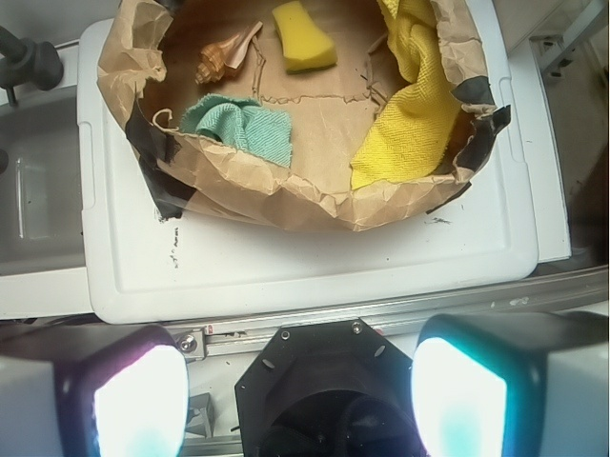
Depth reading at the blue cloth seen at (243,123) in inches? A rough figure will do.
About 10 inches.
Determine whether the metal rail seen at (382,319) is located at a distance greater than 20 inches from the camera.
No.
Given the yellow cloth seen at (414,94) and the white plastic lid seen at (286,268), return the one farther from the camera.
The white plastic lid.
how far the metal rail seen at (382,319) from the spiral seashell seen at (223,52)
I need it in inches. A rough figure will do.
About 11 inches.
